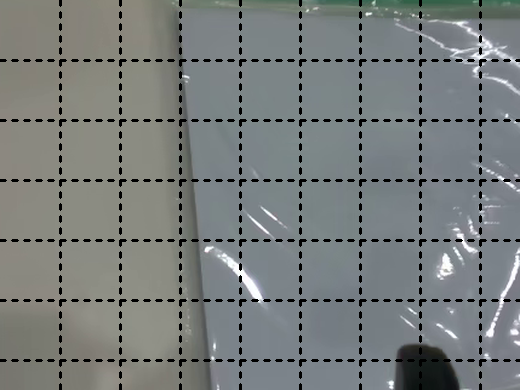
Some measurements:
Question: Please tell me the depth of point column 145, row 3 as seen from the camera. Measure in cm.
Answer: about 35.7 cm

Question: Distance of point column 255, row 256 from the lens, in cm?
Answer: about 35.3 cm

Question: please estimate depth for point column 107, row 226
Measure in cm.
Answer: about 33.5 cm

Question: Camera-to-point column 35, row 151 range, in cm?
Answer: about 33.1 cm

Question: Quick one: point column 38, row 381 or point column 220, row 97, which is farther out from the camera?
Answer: point column 220, row 97

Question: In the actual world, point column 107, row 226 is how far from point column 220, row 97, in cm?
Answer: about 8.3 cm

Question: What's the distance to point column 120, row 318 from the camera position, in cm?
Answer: about 32.9 cm

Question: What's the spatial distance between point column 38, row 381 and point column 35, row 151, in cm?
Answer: about 9.9 cm

